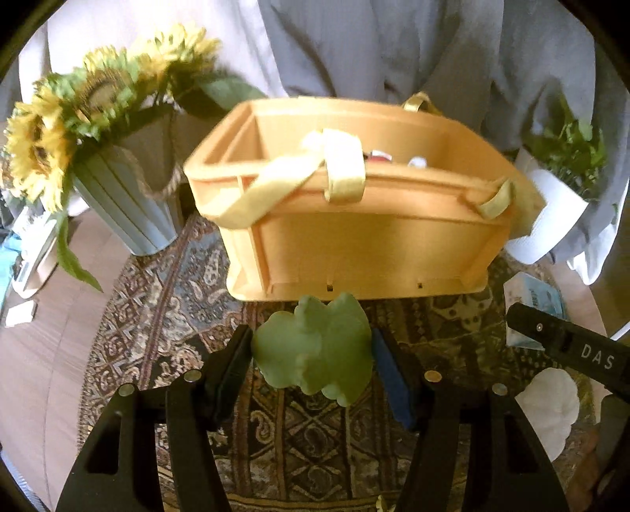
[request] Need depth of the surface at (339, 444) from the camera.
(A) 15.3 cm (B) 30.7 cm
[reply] (A)
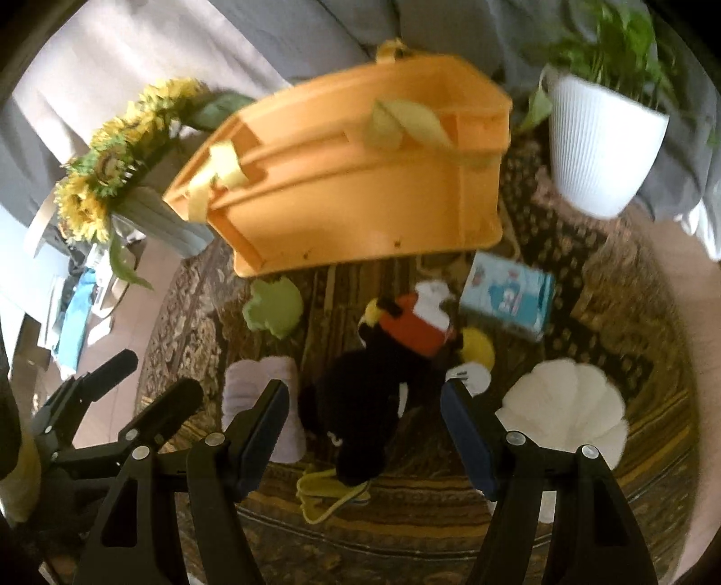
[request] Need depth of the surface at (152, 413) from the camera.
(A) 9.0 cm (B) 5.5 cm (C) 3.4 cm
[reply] (A)
